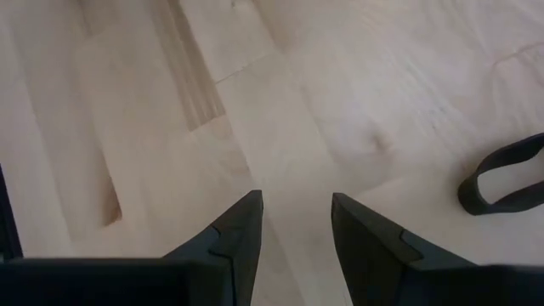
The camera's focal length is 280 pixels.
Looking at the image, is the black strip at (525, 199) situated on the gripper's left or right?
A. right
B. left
A
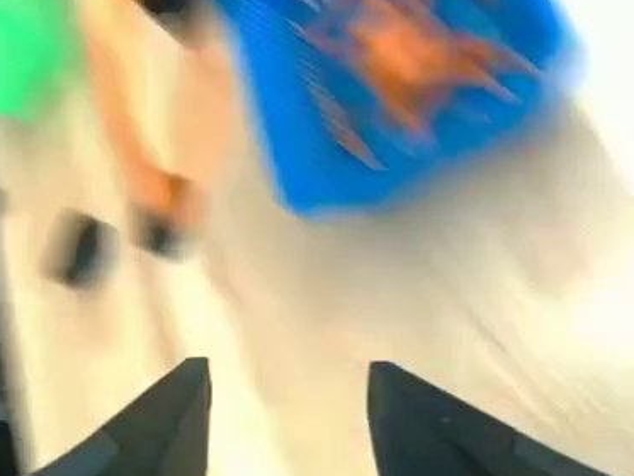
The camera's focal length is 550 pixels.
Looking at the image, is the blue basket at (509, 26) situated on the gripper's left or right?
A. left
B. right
B
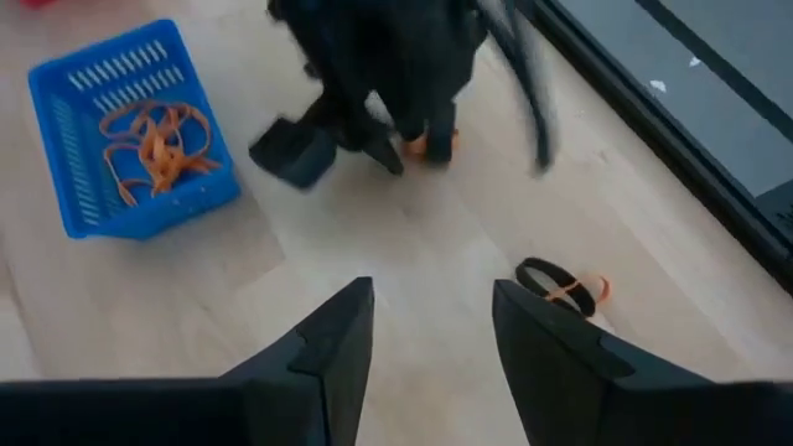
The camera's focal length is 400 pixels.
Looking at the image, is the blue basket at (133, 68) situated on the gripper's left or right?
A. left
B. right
A
